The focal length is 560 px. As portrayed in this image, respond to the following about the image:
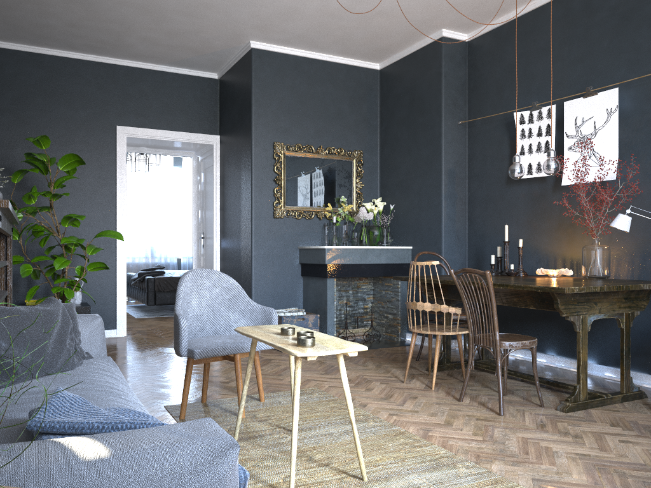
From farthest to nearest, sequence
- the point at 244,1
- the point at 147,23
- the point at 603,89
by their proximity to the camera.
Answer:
the point at 147,23 → the point at 244,1 → the point at 603,89

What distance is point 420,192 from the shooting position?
5.62 meters

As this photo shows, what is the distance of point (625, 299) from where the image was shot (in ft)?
11.3

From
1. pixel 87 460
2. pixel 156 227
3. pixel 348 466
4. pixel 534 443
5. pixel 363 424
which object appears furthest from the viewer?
pixel 156 227

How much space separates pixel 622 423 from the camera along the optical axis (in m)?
2.99

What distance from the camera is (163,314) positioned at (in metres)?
8.21

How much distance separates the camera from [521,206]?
4.84 meters

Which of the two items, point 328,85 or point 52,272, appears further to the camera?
point 328,85

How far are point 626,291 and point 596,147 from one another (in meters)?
1.20

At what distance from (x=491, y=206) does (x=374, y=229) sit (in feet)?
4.16

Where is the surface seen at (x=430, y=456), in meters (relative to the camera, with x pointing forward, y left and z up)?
(2.50, -0.47, -0.90)

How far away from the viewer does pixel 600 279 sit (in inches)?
152

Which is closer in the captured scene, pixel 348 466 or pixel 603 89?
pixel 348 466

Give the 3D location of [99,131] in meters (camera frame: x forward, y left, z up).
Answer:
(6.02, 2.41, 1.29)

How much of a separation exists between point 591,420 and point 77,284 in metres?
4.24

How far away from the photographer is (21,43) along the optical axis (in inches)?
222

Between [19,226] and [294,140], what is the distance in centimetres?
290

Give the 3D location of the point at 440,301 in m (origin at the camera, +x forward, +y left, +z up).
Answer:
(4.32, -0.88, -0.37)

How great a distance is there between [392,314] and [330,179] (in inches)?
61.8

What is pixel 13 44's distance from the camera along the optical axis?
18.5ft

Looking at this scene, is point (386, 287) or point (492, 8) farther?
point (386, 287)

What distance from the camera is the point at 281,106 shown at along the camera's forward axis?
226 inches

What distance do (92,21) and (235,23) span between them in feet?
4.21
